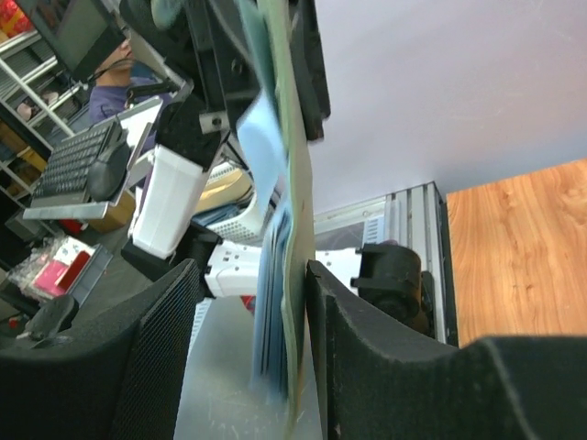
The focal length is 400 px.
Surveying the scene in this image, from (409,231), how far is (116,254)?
131.08 inches

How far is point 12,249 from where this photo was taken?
12.122 feet

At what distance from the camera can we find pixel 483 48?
1.845 ft

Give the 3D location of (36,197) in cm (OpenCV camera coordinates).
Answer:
(-51.6, -4.5, 75.3)

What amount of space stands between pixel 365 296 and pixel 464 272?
20.4 centimetres

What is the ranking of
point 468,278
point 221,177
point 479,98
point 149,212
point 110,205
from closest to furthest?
point 149,212, point 110,205, point 468,278, point 479,98, point 221,177

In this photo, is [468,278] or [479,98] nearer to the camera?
[468,278]

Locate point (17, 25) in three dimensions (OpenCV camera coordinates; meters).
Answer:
(-2.566, -1.816, 3.466)

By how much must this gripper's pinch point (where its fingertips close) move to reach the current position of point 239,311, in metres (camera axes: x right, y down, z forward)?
(-0.088, 0.156, 0.602)

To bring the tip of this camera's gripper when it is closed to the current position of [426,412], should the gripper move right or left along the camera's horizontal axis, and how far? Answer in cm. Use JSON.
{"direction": "right", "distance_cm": 3.2}

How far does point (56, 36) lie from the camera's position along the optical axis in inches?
24.83

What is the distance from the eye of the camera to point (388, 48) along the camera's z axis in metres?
0.59

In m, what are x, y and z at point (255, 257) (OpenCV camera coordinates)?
(-0.049, 0.047, 0.495)

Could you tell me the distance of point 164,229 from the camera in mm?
445

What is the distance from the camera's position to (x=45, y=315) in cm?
174.1

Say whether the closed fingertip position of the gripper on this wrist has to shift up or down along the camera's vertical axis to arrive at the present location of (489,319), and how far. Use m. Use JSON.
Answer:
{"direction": "down", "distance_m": 0.104}

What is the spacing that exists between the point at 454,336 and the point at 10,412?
53.6 cm

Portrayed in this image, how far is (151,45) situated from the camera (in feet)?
0.98

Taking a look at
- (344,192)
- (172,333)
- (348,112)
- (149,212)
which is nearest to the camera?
(172,333)

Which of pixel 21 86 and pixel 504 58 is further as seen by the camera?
pixel 21 86

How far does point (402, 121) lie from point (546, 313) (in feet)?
1.15

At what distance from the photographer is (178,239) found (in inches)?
18.12

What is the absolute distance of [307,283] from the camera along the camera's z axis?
0.459ft

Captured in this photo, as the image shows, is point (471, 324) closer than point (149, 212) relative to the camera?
No

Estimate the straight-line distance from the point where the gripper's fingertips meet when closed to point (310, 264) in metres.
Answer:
0.02

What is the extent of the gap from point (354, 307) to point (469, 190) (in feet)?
2.12

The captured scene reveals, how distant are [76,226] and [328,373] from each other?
4642 millimetres
